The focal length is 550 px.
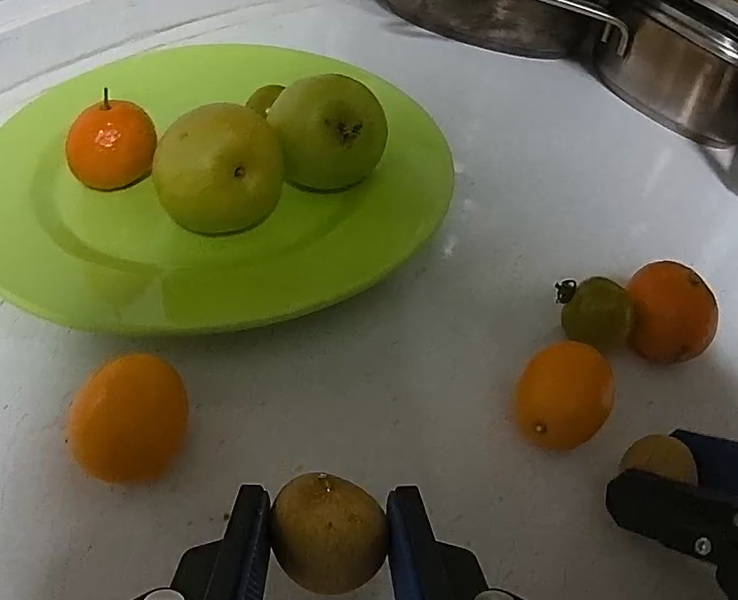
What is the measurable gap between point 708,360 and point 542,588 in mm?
137

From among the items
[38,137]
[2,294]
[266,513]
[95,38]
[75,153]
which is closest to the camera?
[266,513]

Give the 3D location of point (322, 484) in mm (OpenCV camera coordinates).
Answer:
(-10, 39, 111)

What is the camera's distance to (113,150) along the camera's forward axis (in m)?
0.200

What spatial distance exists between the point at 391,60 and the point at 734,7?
24.2 centimetres

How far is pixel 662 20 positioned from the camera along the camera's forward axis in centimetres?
32.9

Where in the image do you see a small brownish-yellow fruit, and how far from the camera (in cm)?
(330, 531), 10.2 cm

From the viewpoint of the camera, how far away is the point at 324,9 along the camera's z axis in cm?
42.5

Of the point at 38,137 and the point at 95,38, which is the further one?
the point at 95,38

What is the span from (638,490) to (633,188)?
215 mm

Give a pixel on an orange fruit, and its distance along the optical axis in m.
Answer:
[128,418], 0.126 m

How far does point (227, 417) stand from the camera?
0.523ft

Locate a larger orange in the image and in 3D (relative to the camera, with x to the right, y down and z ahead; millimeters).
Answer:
(672,311), at (114, 2, 182)

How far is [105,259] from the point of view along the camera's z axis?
0.186 m

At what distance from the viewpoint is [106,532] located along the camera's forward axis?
0.421 feet

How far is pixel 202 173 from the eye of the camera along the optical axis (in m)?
0.176

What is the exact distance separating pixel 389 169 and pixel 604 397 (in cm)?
13.2

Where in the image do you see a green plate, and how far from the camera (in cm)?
[122,285], 17.1 cm

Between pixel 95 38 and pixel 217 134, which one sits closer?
pixel 217 134

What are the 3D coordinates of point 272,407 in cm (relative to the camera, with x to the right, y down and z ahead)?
(-3.0, 3.3, 16.4)

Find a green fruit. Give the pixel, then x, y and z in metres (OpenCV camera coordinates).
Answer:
(599, 313), at (0.083, 0.003, 0.185)

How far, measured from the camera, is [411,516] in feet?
0.338
